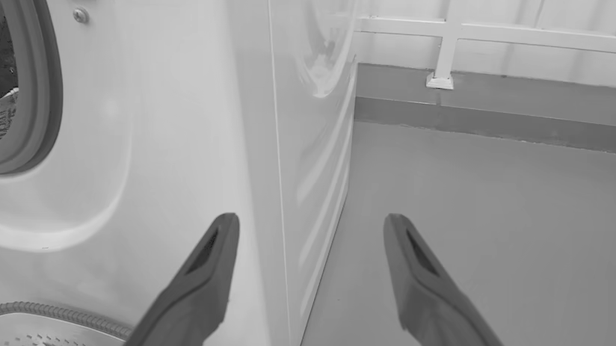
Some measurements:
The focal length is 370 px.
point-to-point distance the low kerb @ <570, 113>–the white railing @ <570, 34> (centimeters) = 20.1
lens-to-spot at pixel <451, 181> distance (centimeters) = 85.3
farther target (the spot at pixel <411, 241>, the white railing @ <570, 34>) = white railing @ <570, 34>
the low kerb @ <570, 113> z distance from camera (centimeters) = 97.3
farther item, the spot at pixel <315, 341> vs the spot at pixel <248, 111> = spot at pixel <315, 341>
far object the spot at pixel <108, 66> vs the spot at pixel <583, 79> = spot at pixel <583, 79>
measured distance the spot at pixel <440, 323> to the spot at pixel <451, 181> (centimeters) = 83.9
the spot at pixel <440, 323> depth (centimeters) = 7.1
